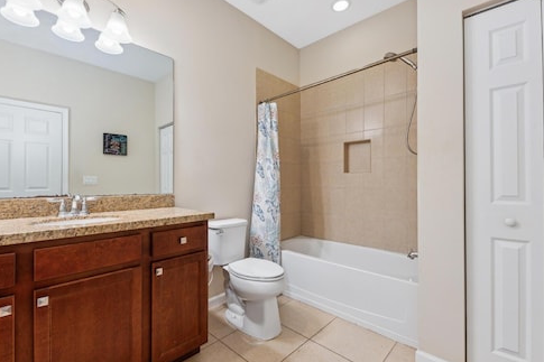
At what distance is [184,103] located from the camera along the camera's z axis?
2046 millimetres

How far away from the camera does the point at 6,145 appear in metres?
1.34

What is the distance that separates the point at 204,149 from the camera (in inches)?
85.7

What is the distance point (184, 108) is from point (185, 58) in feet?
1.29

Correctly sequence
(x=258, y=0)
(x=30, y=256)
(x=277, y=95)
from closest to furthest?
(x=30, y=256) < (x=258, y=0) < (x=277, y=95)

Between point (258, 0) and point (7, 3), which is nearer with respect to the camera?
point (7, 3)

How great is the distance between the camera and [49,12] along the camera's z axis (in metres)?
1.46

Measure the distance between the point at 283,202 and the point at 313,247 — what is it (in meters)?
0.61

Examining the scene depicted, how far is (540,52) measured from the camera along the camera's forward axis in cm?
128

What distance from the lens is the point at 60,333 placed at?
1.06 m

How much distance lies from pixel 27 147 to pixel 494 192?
250 centimetres

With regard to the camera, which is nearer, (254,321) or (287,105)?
(254,321)

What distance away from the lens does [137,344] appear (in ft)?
4.22

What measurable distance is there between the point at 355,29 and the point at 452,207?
2.08m

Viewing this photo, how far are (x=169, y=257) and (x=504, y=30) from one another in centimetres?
209

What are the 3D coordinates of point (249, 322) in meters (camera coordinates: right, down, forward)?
(-0.16, 1.00, 1.85)

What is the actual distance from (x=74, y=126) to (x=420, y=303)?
232cm

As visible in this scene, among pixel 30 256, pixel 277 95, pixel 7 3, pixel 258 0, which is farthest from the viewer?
pixel 277 95

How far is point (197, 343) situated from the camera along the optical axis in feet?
5.07

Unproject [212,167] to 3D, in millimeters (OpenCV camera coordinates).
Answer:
(-514, -116, 2229)

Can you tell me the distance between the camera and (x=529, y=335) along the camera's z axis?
4.29 feet

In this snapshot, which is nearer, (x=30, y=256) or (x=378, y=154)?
(x=30, y=256)

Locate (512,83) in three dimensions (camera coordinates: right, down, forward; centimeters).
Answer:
(119, -48, 133)
